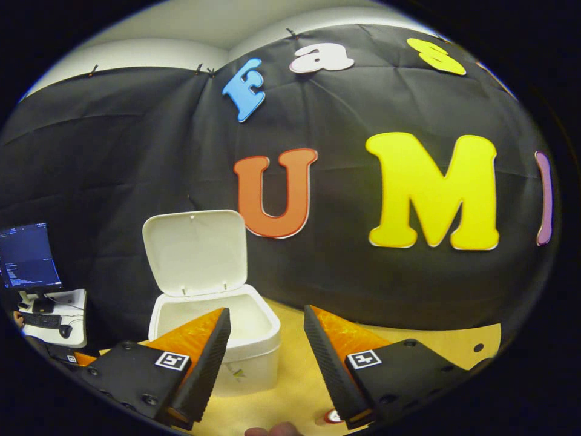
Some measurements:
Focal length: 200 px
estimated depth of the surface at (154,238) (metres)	0.29
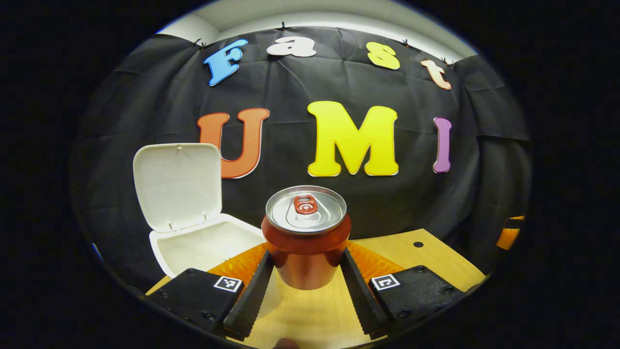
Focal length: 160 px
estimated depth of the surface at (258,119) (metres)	0.49
